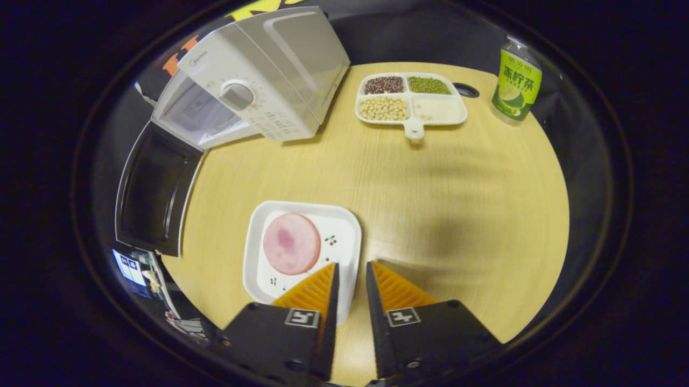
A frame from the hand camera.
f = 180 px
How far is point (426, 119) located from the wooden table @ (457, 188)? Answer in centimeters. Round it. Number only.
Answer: 10
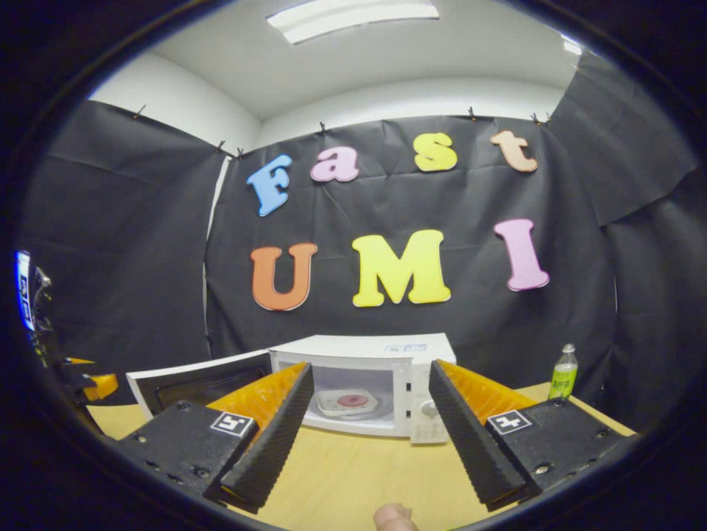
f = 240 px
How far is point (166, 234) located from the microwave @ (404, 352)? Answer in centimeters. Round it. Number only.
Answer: 110
